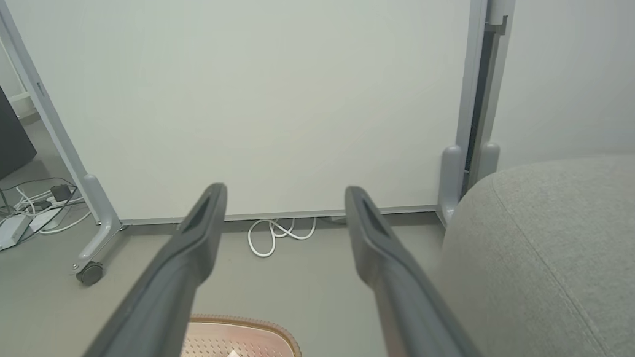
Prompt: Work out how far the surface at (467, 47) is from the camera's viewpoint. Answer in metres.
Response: I'd estimate 0.602 m.

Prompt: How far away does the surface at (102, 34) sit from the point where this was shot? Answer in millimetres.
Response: It's roughly 602 mm from the lens.

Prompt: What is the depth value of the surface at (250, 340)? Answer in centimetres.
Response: The camera is 47.4 cm from the surface at (250, 340).

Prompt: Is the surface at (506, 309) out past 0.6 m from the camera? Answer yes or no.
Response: no

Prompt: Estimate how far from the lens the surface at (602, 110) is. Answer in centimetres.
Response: Roughly 65.1 cm from the viewpoint.

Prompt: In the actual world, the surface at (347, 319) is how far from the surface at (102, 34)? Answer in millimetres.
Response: Just about 805 mm.

